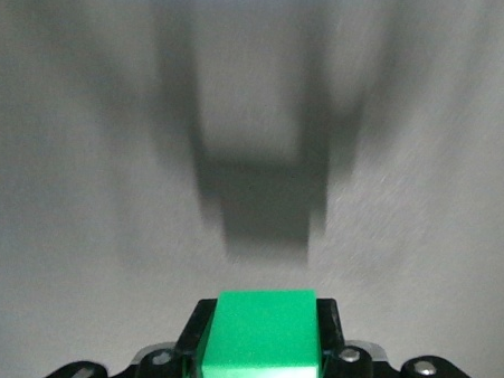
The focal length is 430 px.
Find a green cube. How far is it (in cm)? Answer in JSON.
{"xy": [263, 358], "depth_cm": 12.2}
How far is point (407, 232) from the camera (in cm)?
17.7
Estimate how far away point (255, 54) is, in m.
0.144
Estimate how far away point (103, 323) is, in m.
0.223
